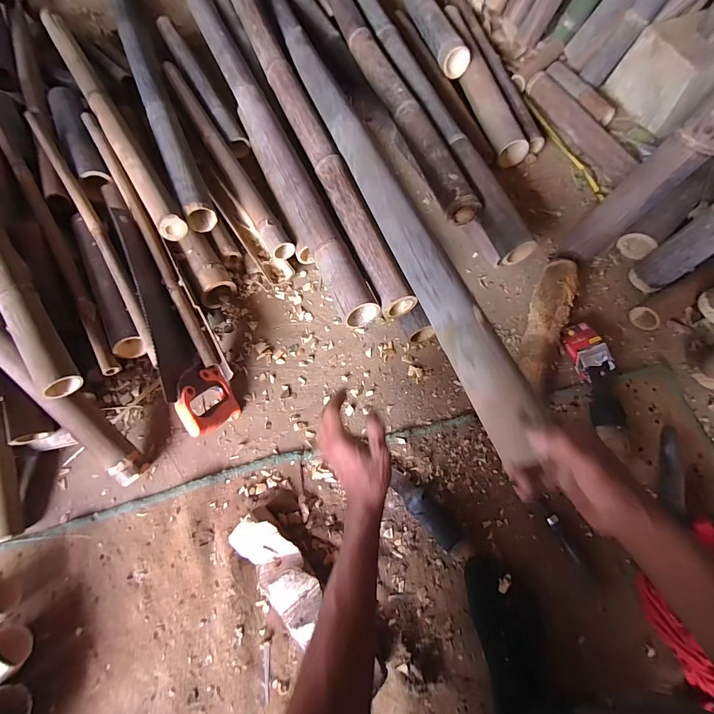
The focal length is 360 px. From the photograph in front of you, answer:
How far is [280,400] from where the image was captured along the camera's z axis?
0.698 m

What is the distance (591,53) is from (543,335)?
2.784 feet

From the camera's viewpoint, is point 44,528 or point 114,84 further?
point 114,84

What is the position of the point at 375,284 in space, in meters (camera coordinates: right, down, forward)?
(0.034, -0.132, 0.647)

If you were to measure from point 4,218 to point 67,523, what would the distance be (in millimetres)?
576

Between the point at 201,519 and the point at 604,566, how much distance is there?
0.661 metres

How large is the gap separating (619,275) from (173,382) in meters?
0.918

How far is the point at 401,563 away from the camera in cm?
58.2

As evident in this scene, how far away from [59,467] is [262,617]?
0.462 metres

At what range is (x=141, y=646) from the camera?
21.56 inches

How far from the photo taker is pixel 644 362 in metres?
0.689

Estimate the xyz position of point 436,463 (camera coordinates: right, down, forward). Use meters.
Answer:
(0.143, 0.192, 0.642)

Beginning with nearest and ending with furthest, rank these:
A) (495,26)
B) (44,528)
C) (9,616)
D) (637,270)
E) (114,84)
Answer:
(9,616) < (44,528) < (637,270) < (114,84) < (495,26)

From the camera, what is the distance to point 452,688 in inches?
20.46

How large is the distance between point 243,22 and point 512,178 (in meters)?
0.846

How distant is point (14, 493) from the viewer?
2.000 ft

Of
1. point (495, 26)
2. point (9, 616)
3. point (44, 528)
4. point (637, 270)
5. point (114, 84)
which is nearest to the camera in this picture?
point (9, 616)

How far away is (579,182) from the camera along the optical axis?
85.5 centimetres

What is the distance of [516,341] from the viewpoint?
2.364 ft

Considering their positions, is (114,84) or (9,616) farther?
(114,84)

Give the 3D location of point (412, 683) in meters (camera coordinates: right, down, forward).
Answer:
(0.079, 0.466, 0.507)

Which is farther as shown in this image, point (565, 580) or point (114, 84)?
point (114, 84)

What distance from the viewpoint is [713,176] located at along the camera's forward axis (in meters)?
0.727
